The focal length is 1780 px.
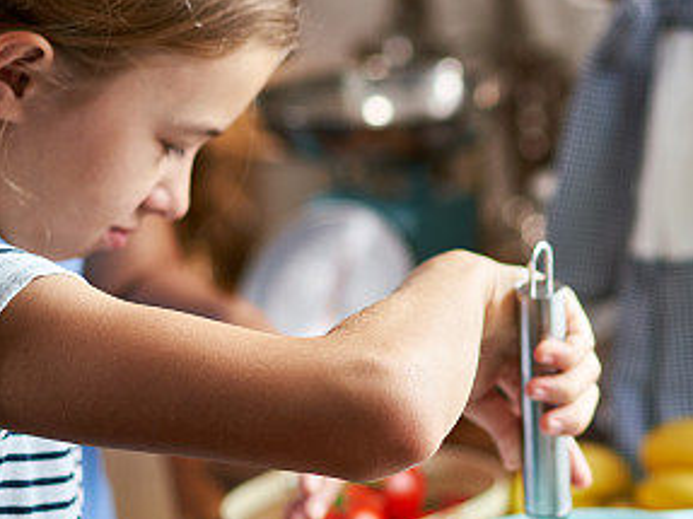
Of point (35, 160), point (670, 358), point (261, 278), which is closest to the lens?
point (35, 160)

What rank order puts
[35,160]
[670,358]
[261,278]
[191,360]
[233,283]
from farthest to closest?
[233,283], [261,278], [670,358], [35,160], [191,360]

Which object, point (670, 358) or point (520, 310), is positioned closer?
point (520, 310)

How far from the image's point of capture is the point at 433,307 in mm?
875

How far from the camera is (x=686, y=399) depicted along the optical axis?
1.57m

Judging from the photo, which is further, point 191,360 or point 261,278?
point 261,278

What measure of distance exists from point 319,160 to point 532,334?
59.3 inches

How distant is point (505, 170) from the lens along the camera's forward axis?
256 cm

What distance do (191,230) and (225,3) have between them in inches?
66.6

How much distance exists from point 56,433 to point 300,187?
6.22ft

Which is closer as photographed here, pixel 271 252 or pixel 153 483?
pixel 271 252

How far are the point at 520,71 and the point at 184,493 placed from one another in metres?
1.13

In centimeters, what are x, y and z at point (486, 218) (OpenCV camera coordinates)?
(20, -6, 252)

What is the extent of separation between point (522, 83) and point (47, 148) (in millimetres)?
1751

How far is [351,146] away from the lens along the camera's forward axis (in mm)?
2374

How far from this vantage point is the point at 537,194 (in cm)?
228

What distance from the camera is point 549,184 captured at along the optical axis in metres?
2.21

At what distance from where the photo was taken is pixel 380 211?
2.36 meters

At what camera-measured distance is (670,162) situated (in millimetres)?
1555

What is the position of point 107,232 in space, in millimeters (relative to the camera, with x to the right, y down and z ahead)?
(-128, -14, 982)

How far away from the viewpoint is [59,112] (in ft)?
3.05

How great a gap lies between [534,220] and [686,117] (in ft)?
2.00

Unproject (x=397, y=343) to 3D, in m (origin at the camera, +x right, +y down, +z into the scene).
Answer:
(0.02, 0.04, 0.83)
